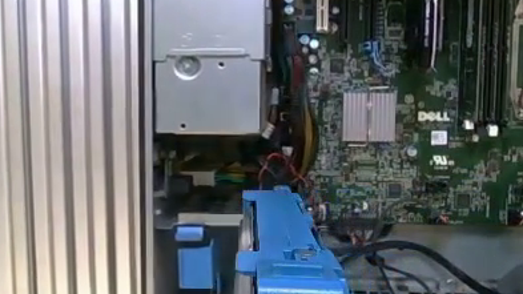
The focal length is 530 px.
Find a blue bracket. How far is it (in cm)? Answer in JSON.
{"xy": [194, 246], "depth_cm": 33.6}
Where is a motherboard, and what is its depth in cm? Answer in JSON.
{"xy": [473, 20], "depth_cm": 43.9}
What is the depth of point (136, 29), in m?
0.320
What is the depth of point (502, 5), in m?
0.435
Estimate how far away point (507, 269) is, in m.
0.470
